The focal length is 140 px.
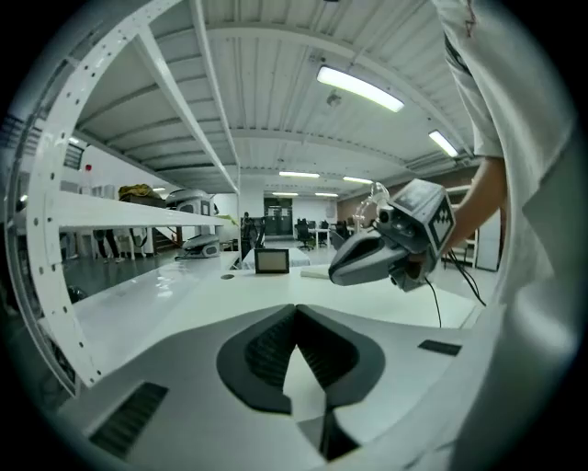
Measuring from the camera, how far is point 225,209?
4.51 metres

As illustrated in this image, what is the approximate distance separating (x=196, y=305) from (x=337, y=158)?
448.9 centimetres

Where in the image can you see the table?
(184, 294)

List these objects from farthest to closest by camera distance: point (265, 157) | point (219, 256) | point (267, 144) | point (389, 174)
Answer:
point (389, 174) → point (265, 157) → point (267, 144) → point (219, 256)

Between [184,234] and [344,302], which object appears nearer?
[344,302]

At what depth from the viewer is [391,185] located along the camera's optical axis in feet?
15.53

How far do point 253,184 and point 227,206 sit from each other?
4.024 feet

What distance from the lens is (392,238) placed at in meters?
0.17

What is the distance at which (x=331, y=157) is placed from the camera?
3693 mm

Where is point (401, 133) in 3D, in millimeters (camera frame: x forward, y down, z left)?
(2224, -2243, -2448)

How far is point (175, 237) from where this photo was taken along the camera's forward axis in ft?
12.61

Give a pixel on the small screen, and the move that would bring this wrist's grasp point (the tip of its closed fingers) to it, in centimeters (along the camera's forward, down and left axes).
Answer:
(272,260), offset (47.7, 6.4, 9.7)

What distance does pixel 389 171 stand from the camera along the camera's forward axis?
4255 mm

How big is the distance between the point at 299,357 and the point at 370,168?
17.919 ft

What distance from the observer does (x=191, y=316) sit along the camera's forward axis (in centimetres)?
26.1

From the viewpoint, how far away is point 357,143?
9.511 feet

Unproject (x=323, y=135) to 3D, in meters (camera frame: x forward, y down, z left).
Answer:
(2.695, -2.199, -0.694)

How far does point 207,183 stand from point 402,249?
5.335 feet

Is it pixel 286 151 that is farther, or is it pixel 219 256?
pixel 286 151
